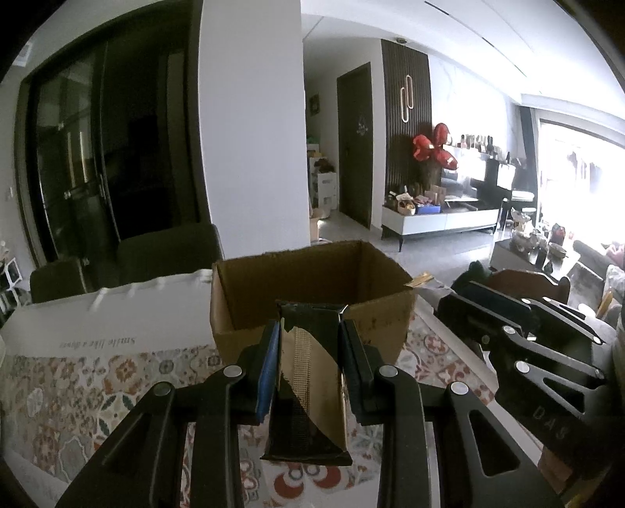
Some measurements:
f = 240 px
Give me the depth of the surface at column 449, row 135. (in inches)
86.9 in
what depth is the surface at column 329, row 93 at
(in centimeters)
302.6 cm
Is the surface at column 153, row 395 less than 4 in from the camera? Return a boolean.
True
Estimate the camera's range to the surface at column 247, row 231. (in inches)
54.3 in
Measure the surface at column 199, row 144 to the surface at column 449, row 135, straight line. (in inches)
106.1 in
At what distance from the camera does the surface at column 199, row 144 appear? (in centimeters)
106.5 cm
